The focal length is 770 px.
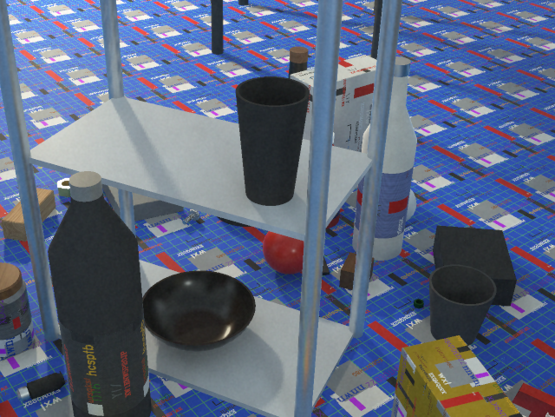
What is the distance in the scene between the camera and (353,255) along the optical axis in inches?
43.66

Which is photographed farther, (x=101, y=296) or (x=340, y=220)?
(x=340, y=220)

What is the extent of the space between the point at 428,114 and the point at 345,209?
1.397ft

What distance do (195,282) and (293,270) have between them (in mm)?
144

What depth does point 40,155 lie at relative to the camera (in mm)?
849

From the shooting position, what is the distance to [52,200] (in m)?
1.231

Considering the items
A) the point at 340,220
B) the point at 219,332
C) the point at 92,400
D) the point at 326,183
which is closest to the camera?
the point at 326,183

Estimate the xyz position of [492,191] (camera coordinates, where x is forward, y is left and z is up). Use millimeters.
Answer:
(1333, -372, 29)

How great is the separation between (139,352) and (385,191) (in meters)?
0.443

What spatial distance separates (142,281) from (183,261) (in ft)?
0.259

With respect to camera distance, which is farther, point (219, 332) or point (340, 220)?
point (340, 220)

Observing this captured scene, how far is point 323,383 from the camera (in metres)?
0.925

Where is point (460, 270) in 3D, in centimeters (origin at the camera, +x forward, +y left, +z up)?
(101.4, -24.2, -8.2)

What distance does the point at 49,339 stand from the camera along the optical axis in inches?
38.63

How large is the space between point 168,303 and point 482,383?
0.485 m

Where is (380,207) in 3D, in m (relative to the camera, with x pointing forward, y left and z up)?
(1.103, -0.148, 0.002)

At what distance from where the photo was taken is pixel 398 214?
1.115m

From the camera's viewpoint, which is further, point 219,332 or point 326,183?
point 219,332

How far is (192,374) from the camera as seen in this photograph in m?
0.930

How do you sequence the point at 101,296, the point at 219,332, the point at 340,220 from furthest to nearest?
1. the point at 340,220
2. the point at 219,332
3. the point at 101,296

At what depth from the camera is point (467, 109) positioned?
1.617 meters

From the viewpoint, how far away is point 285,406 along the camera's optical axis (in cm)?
89.3

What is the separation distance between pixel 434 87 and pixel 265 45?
442mm
